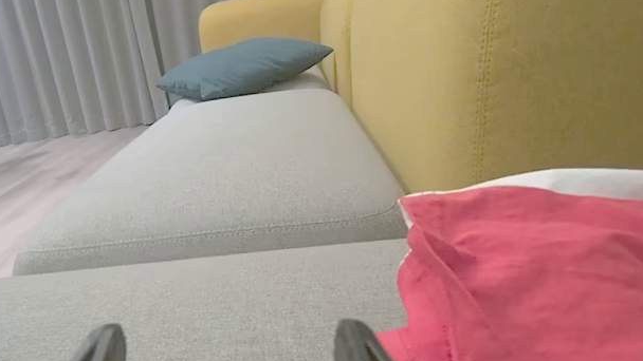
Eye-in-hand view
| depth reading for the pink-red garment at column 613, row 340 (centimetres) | 18.7 |
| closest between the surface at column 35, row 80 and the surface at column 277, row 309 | surface at column 277, row 309 |
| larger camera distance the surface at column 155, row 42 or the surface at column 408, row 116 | surface at column 155, row 42 |
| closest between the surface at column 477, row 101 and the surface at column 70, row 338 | surface at column 70, row 338 |
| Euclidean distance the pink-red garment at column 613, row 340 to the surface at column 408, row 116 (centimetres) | 64.6 |
